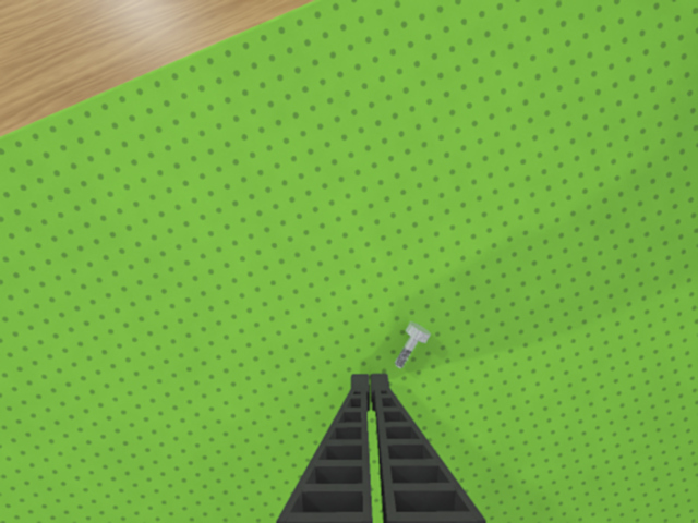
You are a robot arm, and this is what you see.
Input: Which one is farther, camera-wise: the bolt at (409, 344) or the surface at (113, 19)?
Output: the surface at (113, 19)
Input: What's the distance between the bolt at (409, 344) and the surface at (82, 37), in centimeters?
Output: approximately 127.3 centimeters
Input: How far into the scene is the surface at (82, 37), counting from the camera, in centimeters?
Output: approximately 94.4 centimeters
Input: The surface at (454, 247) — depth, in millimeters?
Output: approximately 176 millimeters
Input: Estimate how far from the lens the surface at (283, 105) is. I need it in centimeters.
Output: approximately 15.7 centimeters
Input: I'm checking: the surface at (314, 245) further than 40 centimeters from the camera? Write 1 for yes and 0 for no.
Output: 0
